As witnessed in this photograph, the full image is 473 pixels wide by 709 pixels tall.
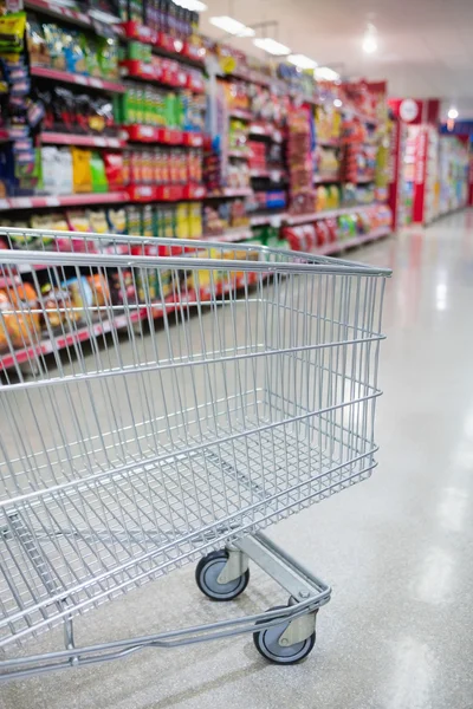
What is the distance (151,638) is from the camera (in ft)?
4.36

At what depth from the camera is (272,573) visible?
1.58m

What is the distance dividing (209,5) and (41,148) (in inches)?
268

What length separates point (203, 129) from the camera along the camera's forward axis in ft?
18.0

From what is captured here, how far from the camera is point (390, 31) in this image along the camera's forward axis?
1052 centimetres

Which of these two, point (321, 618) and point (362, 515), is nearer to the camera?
point (321, 618)

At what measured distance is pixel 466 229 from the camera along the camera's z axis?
14.3 metres

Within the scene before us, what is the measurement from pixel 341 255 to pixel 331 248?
0.92 meters

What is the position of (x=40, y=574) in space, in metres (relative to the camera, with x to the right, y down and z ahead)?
(-0.41, 0.46, 1.27)

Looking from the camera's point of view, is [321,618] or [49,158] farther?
[49,158]

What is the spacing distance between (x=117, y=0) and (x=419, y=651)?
439cm

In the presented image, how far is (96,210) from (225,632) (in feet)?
12.2

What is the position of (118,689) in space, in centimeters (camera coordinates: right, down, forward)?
(-28, 81, 147)

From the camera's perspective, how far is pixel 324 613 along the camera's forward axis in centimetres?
175

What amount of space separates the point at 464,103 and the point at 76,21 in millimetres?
21149

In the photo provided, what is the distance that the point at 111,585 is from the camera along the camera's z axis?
1369 mm

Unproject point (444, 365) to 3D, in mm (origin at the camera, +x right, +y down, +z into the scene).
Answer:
(1359, 74, 3990)

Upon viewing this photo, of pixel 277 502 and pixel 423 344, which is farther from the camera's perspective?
pixel 423 344

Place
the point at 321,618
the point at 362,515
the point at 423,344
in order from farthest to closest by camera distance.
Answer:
the point at 423,344 → the point at 362,515 → the point at 321,618

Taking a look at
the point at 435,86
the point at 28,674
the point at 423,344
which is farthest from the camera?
the point at 435,86

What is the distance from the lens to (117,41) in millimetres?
4348

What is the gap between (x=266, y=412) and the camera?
2008 millimetres

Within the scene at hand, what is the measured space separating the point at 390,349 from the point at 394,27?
819cm
